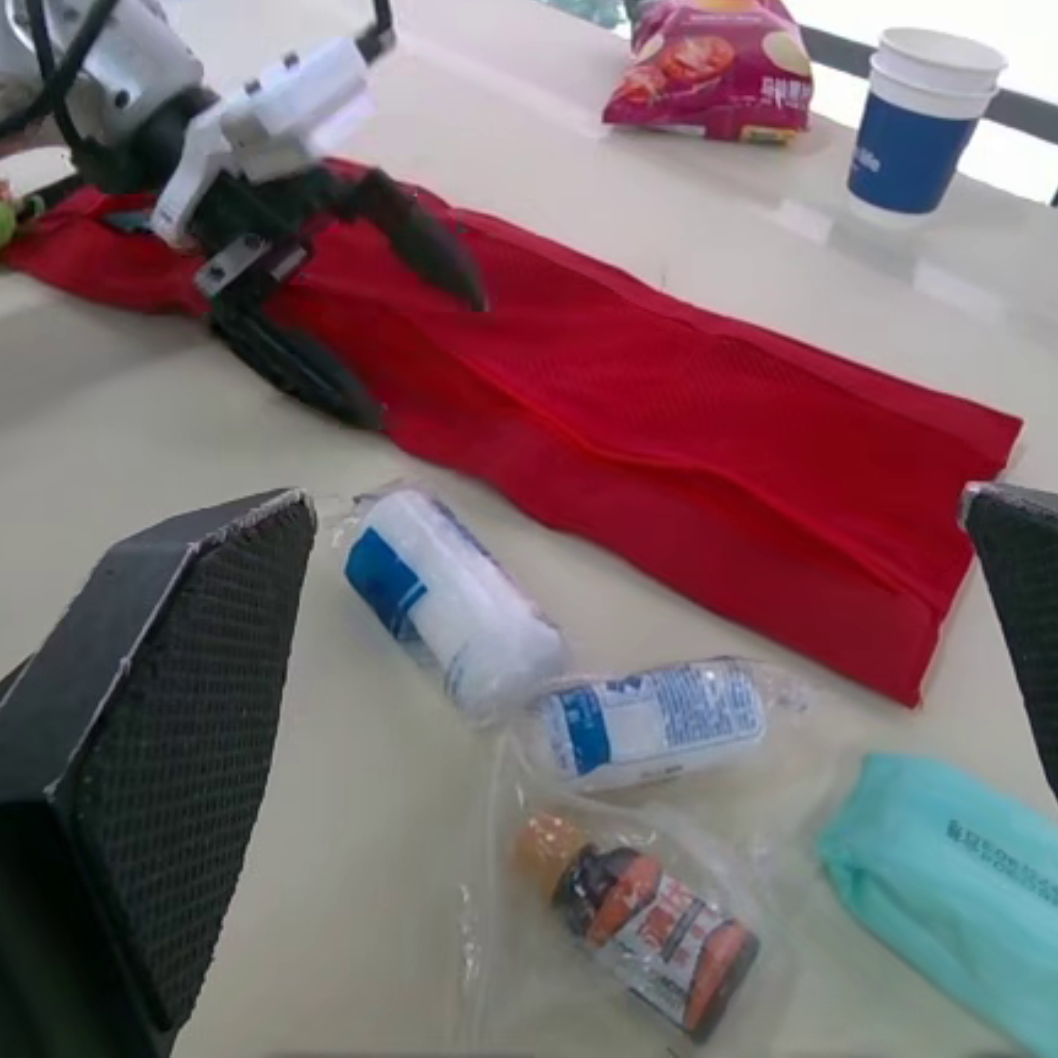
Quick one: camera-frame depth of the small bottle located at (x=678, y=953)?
22.0 centimetres

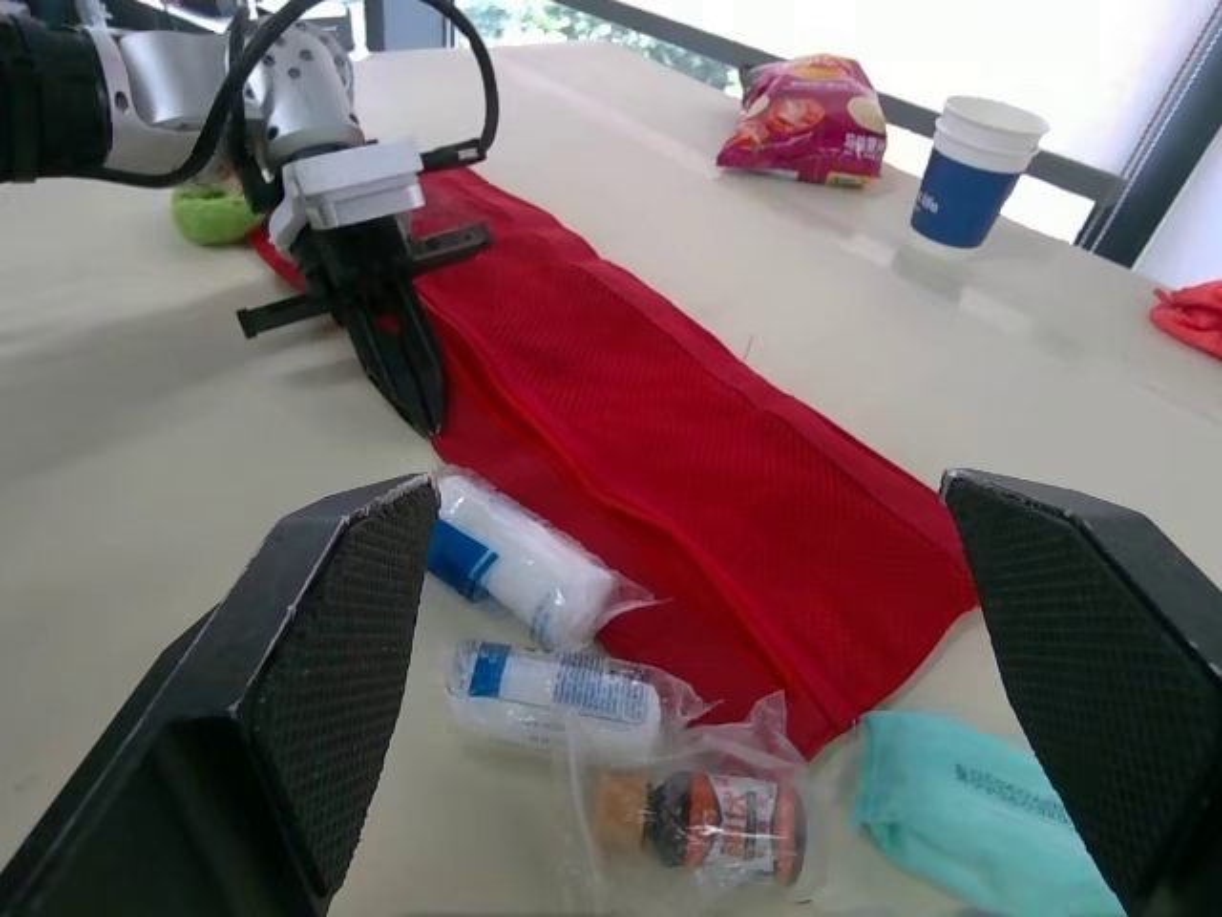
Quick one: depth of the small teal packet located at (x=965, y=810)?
22.9 centimetres

